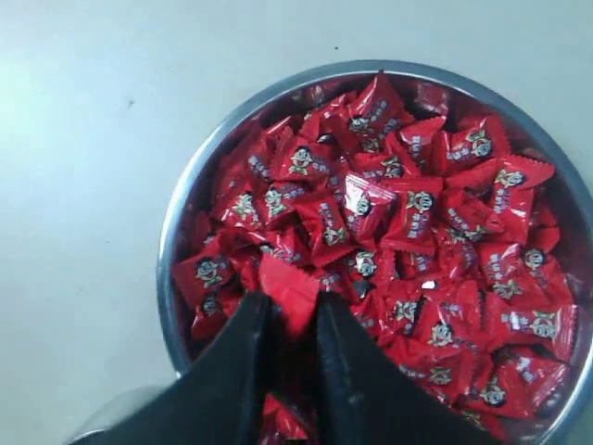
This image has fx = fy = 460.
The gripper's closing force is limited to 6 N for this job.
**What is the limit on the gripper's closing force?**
The gripper's closing force is limited to 6 N.

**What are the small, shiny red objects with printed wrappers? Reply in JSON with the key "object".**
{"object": "wrapped candies"}

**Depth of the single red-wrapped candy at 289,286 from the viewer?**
It's roughly 111 millimeters from the lens.

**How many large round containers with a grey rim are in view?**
Just one

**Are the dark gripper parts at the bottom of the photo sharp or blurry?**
Blurry, out of focus

